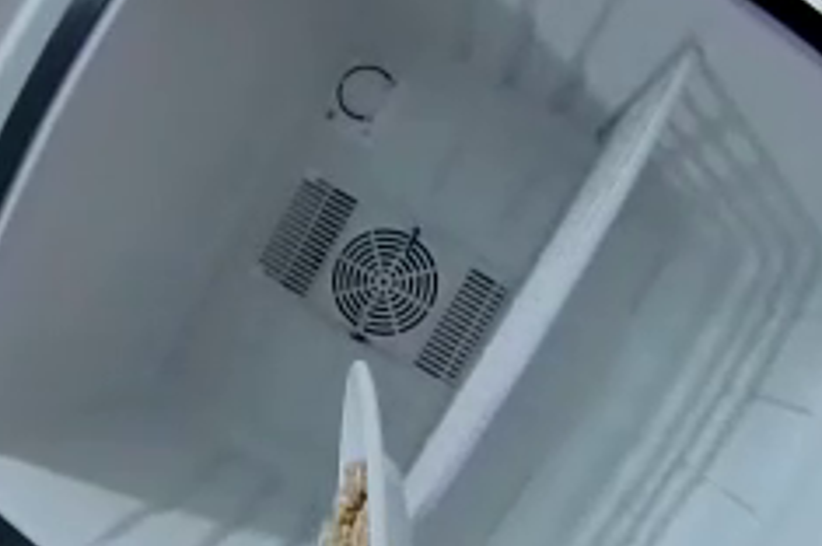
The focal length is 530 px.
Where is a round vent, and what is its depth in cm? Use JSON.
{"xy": [386, 278], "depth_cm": 40.5}
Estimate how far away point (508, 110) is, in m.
0.385
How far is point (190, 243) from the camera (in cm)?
38.9
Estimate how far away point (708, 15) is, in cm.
19.4
